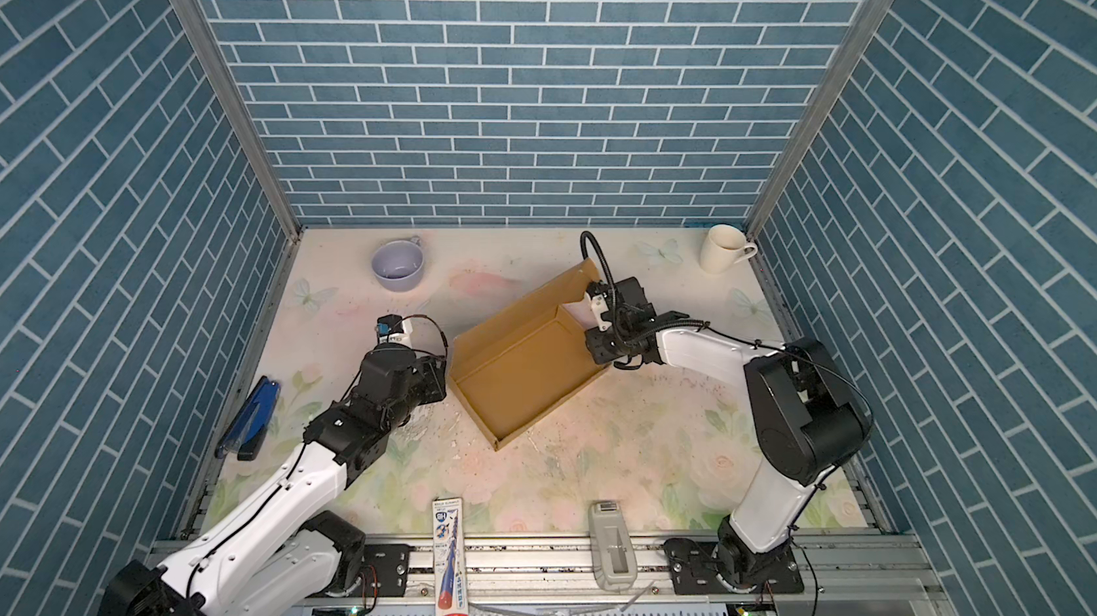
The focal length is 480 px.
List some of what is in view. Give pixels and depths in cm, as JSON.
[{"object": "white ceramic mug", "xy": [725, 246], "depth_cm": 108.4}, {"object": "grey white remote device", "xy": [616, 569], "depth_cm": 72.5}, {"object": "blue stapler", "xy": [244, 436], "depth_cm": 87.3}, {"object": "aluminium front rail frame", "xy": [858, 600], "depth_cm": 75.8}]
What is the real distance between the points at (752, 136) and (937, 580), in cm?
85.4
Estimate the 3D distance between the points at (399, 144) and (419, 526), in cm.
77.4
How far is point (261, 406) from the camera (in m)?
0.91
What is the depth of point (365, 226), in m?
1.28
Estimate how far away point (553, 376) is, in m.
0.96
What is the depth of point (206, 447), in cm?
91.6
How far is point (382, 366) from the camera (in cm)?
60.4
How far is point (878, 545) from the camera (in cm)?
79.6
